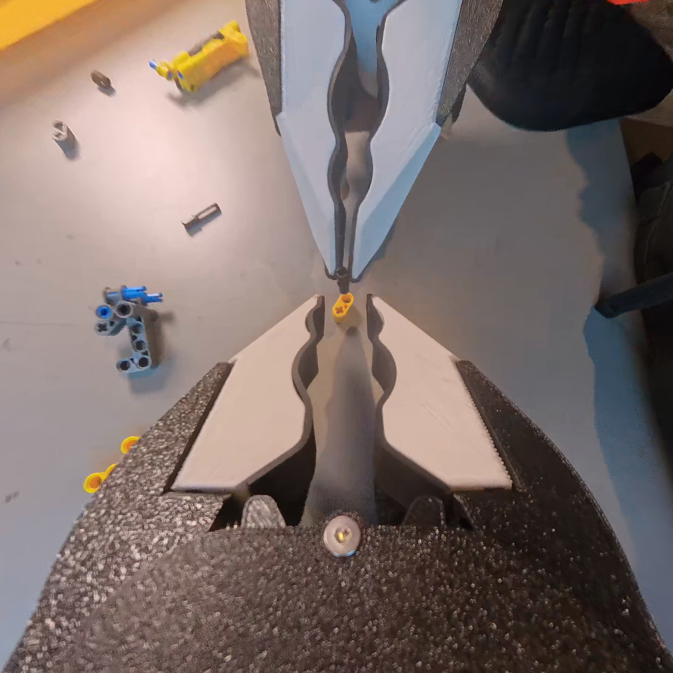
<question>Work out how far point <64, 18> is from the small yellow two-hole plastic connector at <343, 309>. Report lengths in meters.</question>
<answer>A string stretched from point <64, 18> to the small yellow two-hole plastic connector at <343, 309> would measure 0.306 meters.</answer>
<question>Estimate the real-world distance between the grey tabletop at <486, 265> and the loose black pin at <201, 214>. Report lengths in meters.</question>
<answer>Measured in 3D, the distance from the grey tabletop at <486, 265> to the loose black pin at <201, 214> is 0.174 meters.</answer>
<question>How much farther than the small yellow two-hole plastic connector at <343, 309> is the yellow block assembly at <205, 56> from the camera? Report lengths in meters.</question>
<answer>Subtracting the depth of the small yellow two-hole plastic connector at <343, 309> from that of the yellow block assembly at <205, 56> gives 0.046 meters.</answer>
<question>Along the viewing direction, how far away is the grey tabletop at <486, 265>? Report lengths in meters.</question>
<answer>The z-distance from the camera to the grey tabletop at <486, 265> is 0.194 meters.</answer>
<question>Which of these is closer to the viewer: the loose black pin at <201, 214> or point <64, 18>?</question>
<answer>Of the loose black pin at <201, 214> and point <64, 18>, nearest the camera position is the loose black pin at <201, 214>.</answer>
